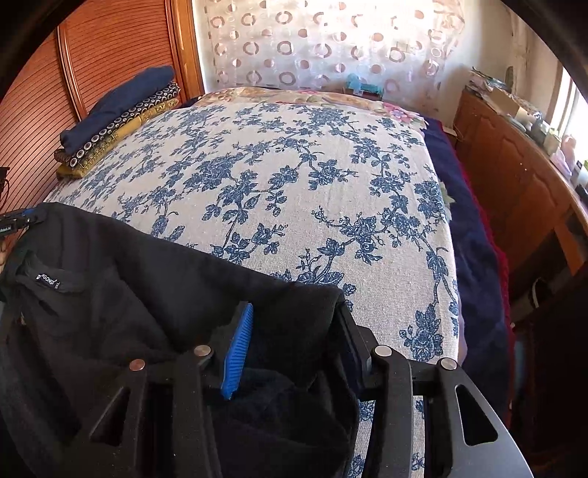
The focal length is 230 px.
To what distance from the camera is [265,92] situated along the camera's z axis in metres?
1.09

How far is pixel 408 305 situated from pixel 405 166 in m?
0.16

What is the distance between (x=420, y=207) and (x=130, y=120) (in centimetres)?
50.4

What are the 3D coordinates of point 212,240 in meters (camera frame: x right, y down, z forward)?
(-0.062, -0.007, 0.163)

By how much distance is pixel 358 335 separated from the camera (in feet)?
0.28

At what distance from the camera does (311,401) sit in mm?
89

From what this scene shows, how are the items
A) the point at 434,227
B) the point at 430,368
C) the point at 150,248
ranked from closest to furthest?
the point at 430,368 → the point at 150,248 → the point at 434,227

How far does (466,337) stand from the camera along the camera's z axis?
299 mm

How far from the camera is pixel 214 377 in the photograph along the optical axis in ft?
0.20

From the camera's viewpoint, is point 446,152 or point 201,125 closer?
point 201,125

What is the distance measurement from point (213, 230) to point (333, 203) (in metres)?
0.10

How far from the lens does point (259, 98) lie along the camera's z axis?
104.5 centimetres

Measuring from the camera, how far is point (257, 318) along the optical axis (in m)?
0.11

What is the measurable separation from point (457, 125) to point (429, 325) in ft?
6.58

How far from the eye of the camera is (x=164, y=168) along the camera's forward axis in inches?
9.22

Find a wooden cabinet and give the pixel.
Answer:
(515, 177)

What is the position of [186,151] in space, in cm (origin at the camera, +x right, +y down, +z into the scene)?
(-14.2, -12.9, 25.3)

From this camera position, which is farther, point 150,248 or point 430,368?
point 150,248
